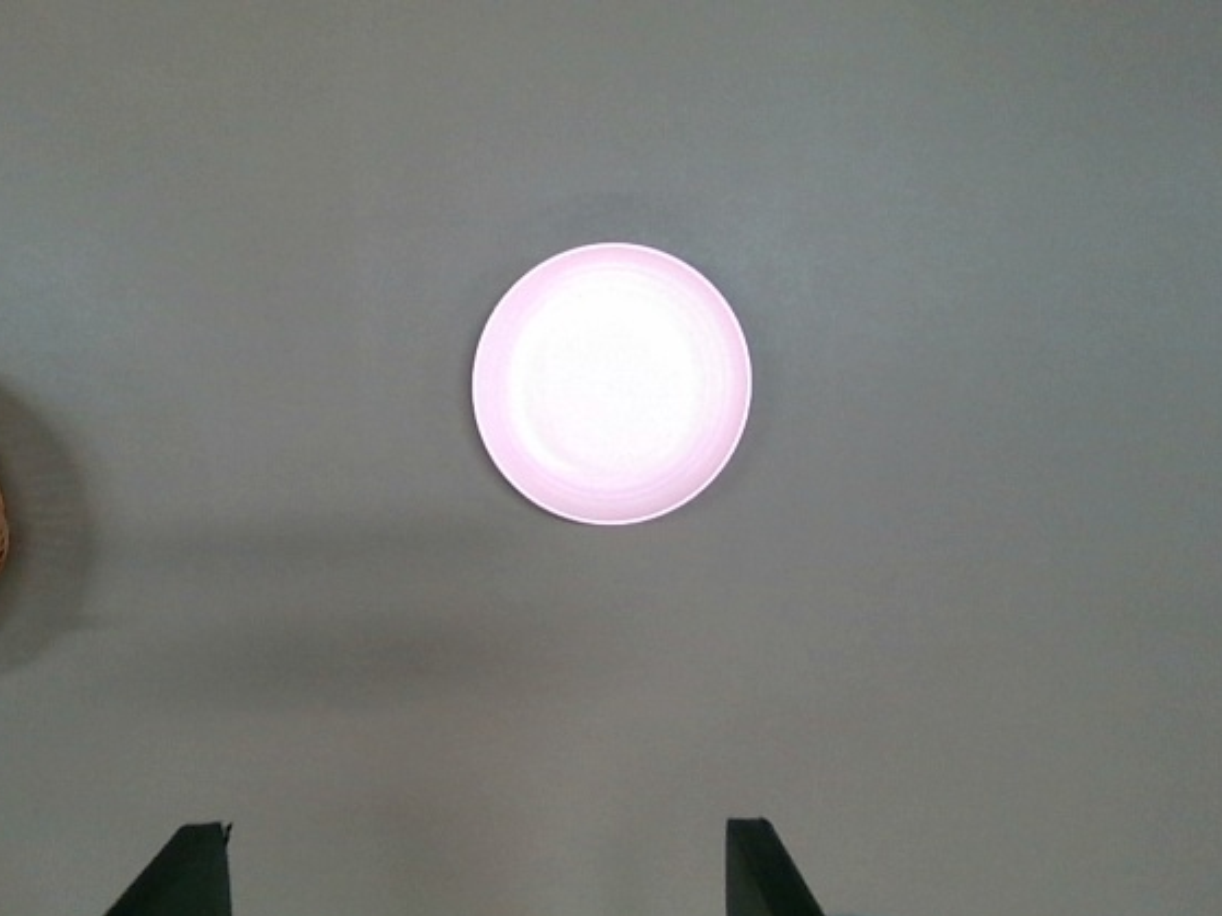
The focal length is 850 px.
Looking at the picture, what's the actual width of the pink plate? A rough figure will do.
20 centimeters.
